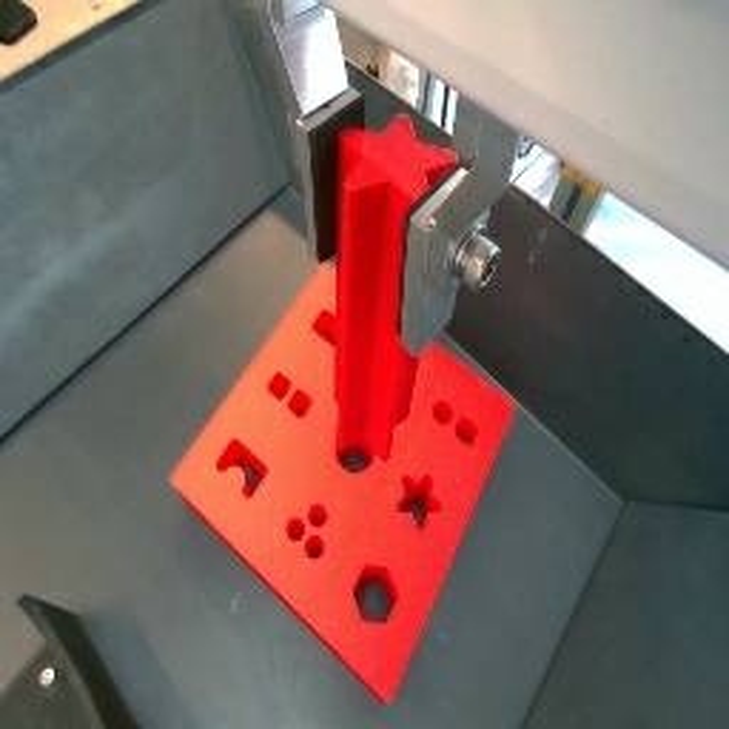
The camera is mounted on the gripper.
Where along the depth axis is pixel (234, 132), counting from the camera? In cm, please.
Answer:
56 cm
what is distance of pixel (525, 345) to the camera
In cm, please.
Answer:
45 cm
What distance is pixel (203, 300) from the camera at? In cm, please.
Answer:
52 cm
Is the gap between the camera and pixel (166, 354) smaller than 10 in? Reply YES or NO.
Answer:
NO
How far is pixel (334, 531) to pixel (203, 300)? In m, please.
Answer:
0.27 m
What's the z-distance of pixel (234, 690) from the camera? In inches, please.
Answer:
15 in
